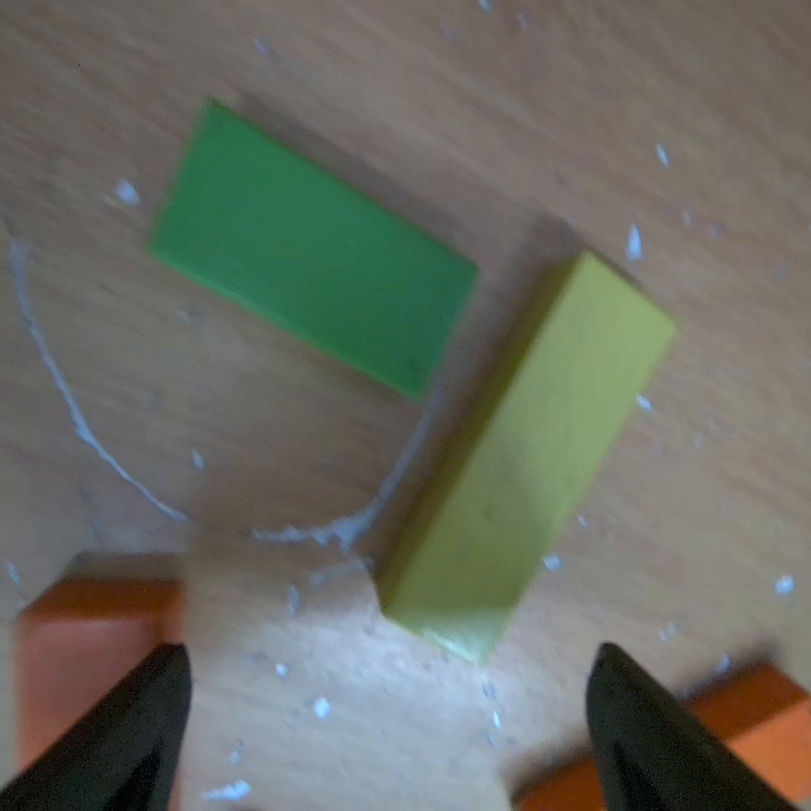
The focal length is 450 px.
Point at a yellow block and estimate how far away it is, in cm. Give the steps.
Position in the image: (495, 508)
Edge pixels: (420, 635), (626, 281)
Span in the image = sqrt((626 - 420)**2 + (635 - 281)**2) = 410 px
Real span ~ 8.9 cm
Distance = focal length * real span / span in the image = 450 * 8.9 / 410 = 9.8 cm
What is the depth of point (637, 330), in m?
0.104
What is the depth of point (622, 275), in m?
0.115
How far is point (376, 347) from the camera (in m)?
0.095
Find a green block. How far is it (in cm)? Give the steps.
Position in the image: (265, 229)
Edge pixels: (275, 322), (348, 186)
Span in the image = sqrt((348 - 275)**2 + (322 - 186)**2) = 154 px
Real span ~ 2.9 cm
Distance = focal length * real span / span in the image = 450 * 2.9 / 154 = 8.5 cm
